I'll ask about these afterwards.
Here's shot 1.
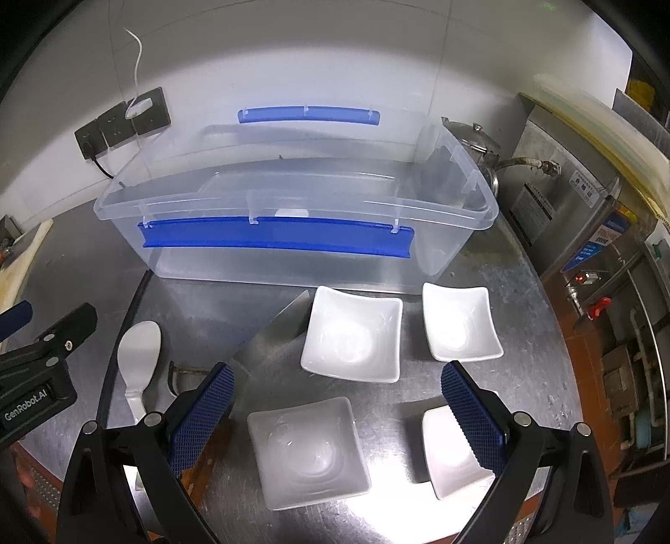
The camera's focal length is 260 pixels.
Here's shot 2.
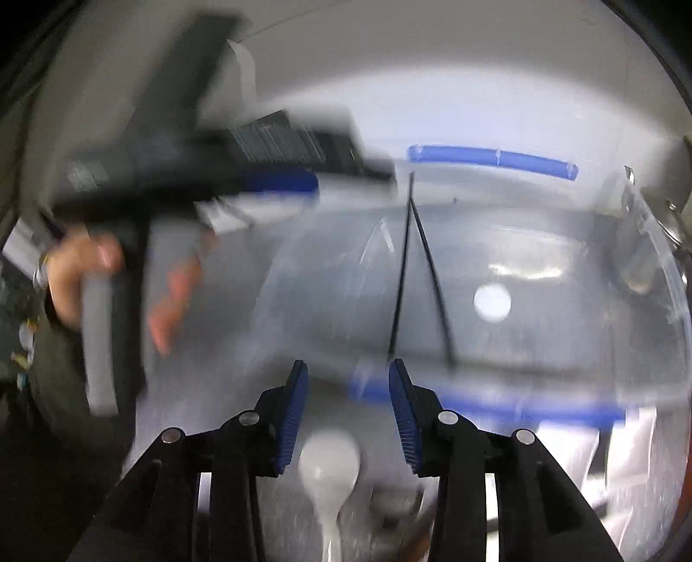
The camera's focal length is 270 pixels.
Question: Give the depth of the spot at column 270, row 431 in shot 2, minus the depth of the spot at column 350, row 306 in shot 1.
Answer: -204 mm

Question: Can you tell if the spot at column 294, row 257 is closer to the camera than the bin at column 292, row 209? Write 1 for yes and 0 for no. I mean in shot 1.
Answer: 0

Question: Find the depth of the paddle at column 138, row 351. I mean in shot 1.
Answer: 255 mm

